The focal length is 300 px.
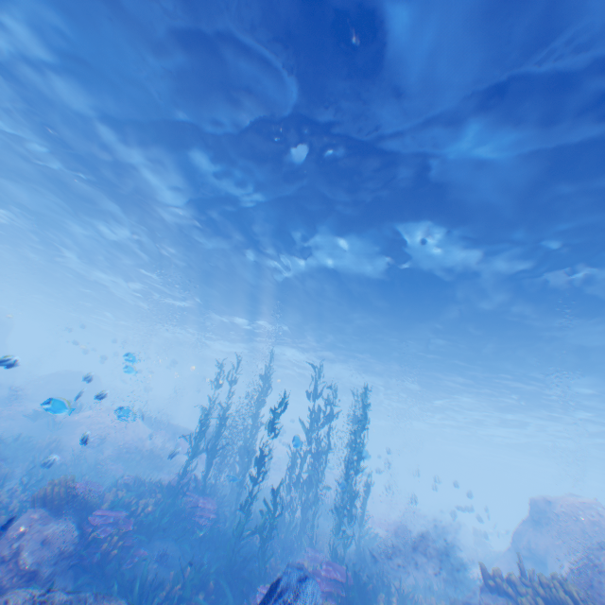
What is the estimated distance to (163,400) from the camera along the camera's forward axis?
149ft

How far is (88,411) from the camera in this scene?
20422mm

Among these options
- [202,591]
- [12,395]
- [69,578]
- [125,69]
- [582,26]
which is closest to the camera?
[582,26]

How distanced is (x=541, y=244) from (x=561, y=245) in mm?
612

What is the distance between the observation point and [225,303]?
78.3 ft

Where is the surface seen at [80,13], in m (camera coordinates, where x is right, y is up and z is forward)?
(-5.79, 7.54, 7.90)

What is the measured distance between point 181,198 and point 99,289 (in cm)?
2114

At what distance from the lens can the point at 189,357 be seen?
49.8m

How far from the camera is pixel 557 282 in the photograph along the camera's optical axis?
1225 centimetres

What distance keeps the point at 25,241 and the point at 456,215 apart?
2906 cm

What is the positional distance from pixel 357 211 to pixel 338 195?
1015mm

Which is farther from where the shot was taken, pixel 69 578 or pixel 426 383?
pixel 426 383

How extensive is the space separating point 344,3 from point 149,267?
1938cm

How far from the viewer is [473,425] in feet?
134

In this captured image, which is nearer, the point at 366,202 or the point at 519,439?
the point at 366,202

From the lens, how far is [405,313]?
17797mm

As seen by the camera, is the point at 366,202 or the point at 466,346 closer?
the point at 366,202

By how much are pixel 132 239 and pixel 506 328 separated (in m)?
22.0

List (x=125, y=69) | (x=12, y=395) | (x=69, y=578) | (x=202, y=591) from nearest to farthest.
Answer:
(x=69, y=578), (x=202, y=591), (x=125, y=69), (x=12, y=395)

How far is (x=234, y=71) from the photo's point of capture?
323 inches

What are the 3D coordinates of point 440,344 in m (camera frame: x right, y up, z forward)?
(9.29, -2.84, 20.42)

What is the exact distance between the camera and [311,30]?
275 inches

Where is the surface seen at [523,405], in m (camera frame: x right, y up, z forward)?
(20.00, -9.29, 27.41)
